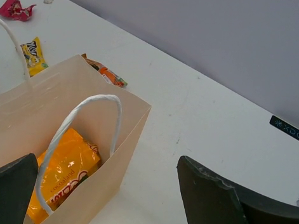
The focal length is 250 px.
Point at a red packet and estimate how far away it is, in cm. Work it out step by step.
Pixel: (16, 7)
Edges: (2, 5), (32, 15)
Apparent size = √((32 − 2)² + (15 − 5)²) = 32 px
Physical size ≈ 9.2 cm
Depth = focal length × physical size ÷ apparent size = 250 × 9.2 ÷ 32 = 71.9 cm
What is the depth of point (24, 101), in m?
0.281
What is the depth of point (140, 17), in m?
0.682
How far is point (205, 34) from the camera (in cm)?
60.5
